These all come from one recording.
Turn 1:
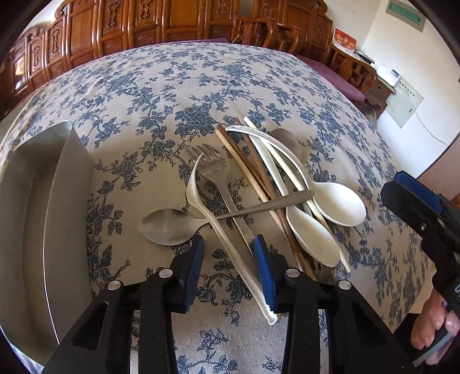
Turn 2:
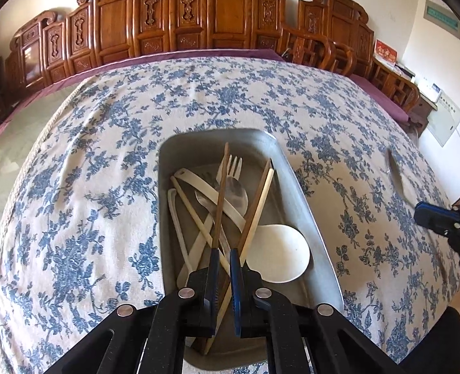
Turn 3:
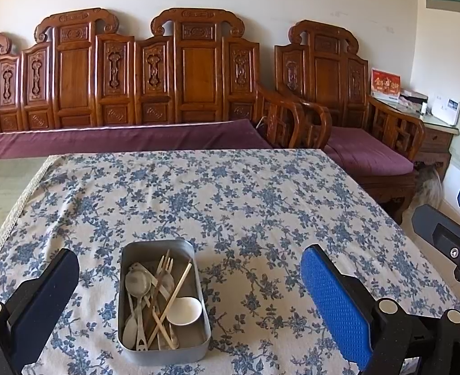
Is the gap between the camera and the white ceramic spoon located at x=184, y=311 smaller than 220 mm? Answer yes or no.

No.

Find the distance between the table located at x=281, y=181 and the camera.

793 mm.

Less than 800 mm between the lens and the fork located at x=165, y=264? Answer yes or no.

Yes.

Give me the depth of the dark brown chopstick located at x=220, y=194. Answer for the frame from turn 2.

193 mm.

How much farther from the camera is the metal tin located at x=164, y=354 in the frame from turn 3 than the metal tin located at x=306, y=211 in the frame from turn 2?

141 mm.

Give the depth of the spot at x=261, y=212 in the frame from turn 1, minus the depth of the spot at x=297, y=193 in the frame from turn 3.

-595 mm.

